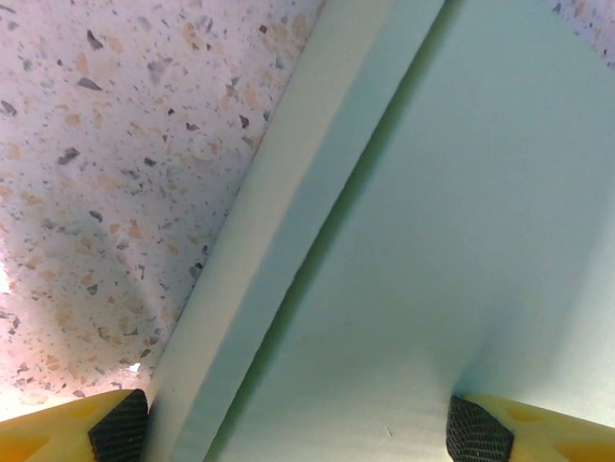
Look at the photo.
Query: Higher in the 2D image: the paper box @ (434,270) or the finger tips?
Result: the paper box @ (434,270)
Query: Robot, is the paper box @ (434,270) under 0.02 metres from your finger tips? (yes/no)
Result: no
